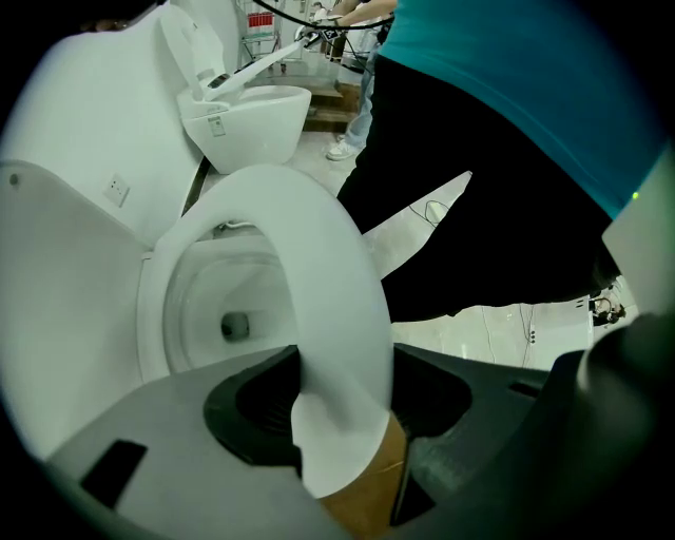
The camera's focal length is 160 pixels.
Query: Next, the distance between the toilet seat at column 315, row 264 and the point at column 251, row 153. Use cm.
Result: 95.7 centimetres
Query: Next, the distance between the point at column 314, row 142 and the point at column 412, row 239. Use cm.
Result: 93.4 centimetres
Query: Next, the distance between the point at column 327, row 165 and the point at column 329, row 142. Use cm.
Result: 26.5 centimetres
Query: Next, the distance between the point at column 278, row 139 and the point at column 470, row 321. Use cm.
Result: 151.8 centimetres
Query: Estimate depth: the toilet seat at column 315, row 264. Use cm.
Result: 7.7 centimetres
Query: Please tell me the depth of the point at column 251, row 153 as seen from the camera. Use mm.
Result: 668 millimetres
